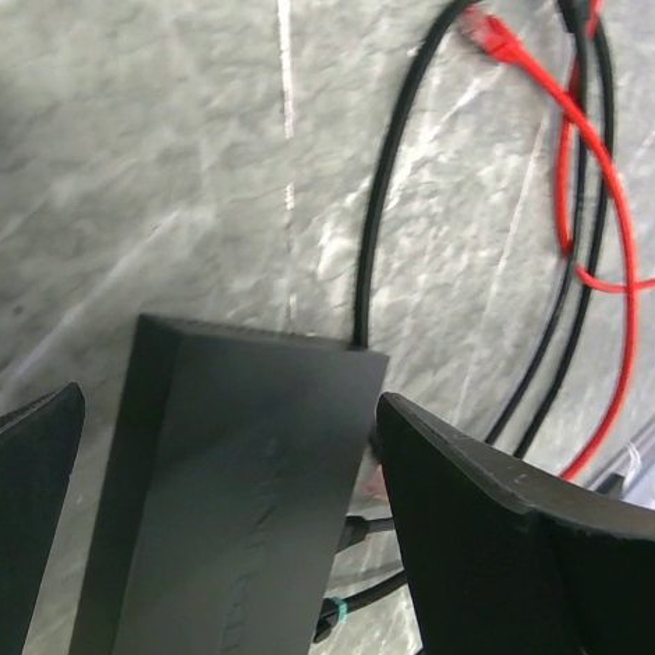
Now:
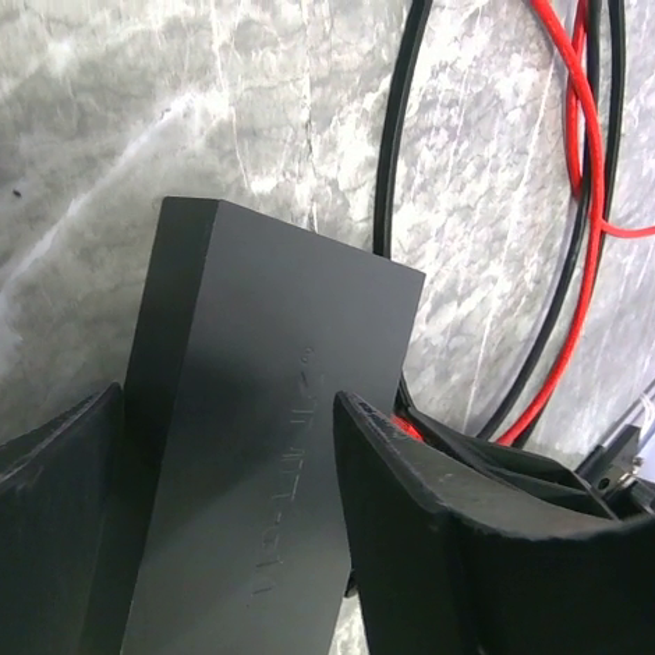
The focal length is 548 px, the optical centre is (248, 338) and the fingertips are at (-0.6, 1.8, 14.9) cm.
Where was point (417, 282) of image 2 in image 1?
[380, 366]
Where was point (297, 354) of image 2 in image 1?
[262, 446]
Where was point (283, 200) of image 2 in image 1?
[262, 294]
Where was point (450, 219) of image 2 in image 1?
[428, 297]
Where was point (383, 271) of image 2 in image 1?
[347, 362]
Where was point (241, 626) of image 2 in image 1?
out of view
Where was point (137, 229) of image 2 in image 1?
[124, 331]
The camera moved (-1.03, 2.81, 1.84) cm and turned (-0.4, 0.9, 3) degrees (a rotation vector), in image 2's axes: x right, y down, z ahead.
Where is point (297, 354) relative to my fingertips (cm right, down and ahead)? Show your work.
In image 1: (262, 446)
Lens distortion: small
With the camera's turn undone = (262, 446) rotated by (0.4, -0.9, -3) degrees = (259, 441)
Disparity in y = 441 - 354 = 87 px
Pixels from centre = 441 - 338 = 103 px
Depth = (focal length * move down - pixels from centre * move ahead) / disparity = (548 * 2.81 - 103 * 1.84) / 87 = (1539.88 - 189.52) / 87 = 1350.36 / 87 = 15.5 cm
Right of the camera = (x - centre x) * depth / focal length = (297 - 248) * 15.5 / 548 = 1.4 cm
Down from the camera = (y - centre y) * depth / focal length = (354 - 338) * 15.5 / 548 = 0.5 cm
From the fingertips = (right, down, depth) - fingertips = (1.4, 0.5, 15.5) - (-0.6, 1.8, 14.9) = (2.0, -1.3, 0.6) cm
Between the fingers? maybe
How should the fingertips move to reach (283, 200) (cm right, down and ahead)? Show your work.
In image 1: (262, 294)
Lens distortion: small
With the camera's turn undone = (262, 294) rotated by (0.4, -0.9, -3) degrees = (251, 290)
Disparity in y = 290 - 200 = 90 px
Pixels from centre = 290 - 338 = -48 px
Depth = (focal length * move down - pixels from centre * move ahead) / disparity = (548 * 2.81 - (-48) * 1.84) / 90 = (1539.88 - (-88.32)) / 90 = 1628.2 / 90 = 18.1 cm
Right of the camera = (x - centre x) * depth / focal length = (283 - 248) * 18.1 / 548 = 1.2 cm
Down from the camera = (y - centre y) * depth / focal length = (200 - 338) * 18.1 / 548 = -4.6 cm
From the fingertips = (right, down, depth) - fingertips = (1.2, -4.6, 18.1) - (-0.6, 1.8, 14.9) = (1.8, -6.4, 3.2) cm
Between the fingers? no
